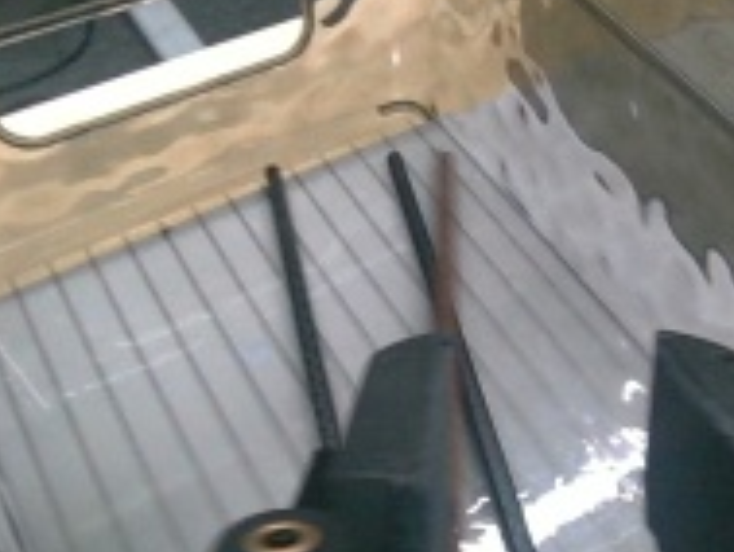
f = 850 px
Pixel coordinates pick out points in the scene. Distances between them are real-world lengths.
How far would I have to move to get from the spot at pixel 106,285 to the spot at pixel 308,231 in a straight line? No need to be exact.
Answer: 5 centimeters
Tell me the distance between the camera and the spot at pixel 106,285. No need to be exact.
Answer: 23 centimeters
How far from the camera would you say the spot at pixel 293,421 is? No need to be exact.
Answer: 20 centimeters
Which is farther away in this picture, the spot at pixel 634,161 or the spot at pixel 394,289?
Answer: The spot at pixel 394,289
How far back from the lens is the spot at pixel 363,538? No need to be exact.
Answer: 7 centimeters
